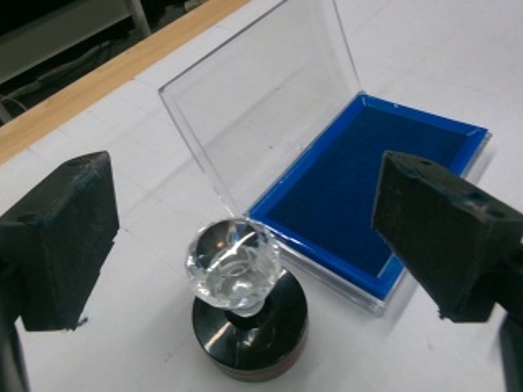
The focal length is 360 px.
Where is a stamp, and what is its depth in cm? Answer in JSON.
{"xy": [241, 286], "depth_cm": 12.2}
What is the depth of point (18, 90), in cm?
169.7
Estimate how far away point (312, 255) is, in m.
0.181
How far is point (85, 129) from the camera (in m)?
0.314
